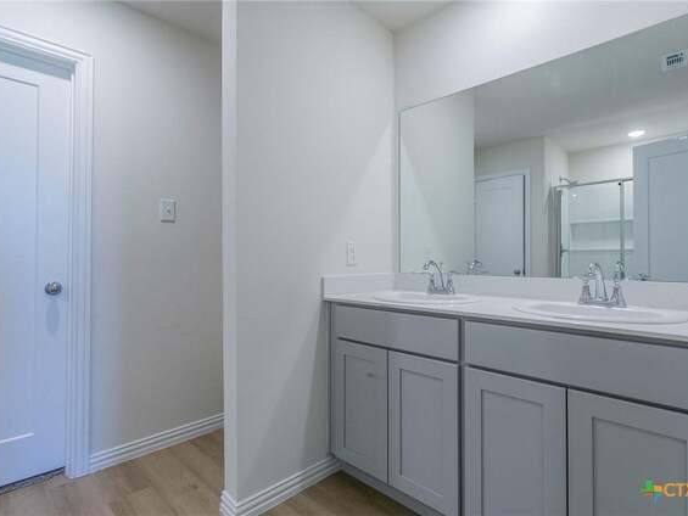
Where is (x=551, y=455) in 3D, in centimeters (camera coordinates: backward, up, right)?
(-112, -60, 63)

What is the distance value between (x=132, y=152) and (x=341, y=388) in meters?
1.65

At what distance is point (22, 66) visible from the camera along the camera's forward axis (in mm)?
1781

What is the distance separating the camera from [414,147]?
2.19 metres

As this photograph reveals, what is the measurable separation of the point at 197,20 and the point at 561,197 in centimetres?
214

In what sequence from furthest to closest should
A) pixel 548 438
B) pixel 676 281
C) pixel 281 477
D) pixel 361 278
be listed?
pixel 361 278 → pixel 281 477 → pixel 676 281 → pixel 548 438

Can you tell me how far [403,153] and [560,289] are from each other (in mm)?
1135

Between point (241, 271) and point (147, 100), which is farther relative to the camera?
point (147, 100)

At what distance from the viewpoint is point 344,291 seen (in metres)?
1.92

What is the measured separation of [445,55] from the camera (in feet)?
6.60

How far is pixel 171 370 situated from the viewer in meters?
2.17

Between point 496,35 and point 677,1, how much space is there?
687 mm

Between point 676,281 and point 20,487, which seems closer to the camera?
point 676,281

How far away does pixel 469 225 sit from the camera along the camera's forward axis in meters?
1.95

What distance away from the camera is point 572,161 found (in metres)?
1.60

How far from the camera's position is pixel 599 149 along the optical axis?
5.05 feet

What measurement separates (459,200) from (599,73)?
2.60ft

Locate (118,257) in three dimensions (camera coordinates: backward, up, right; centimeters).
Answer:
(-199, 0, -117)

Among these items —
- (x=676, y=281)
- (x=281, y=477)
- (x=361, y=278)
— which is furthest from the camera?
(x=361, y=278)

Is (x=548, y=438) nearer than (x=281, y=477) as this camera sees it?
Yes

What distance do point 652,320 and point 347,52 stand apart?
1.79m

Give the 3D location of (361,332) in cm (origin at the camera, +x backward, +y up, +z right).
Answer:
(-170, -34, 8)

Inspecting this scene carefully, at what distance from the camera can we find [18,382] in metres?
1.78
